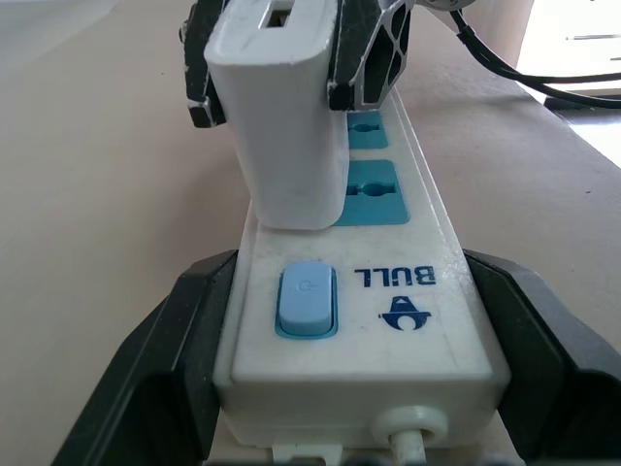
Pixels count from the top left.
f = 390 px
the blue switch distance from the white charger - 4 cm
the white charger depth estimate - 7 cm
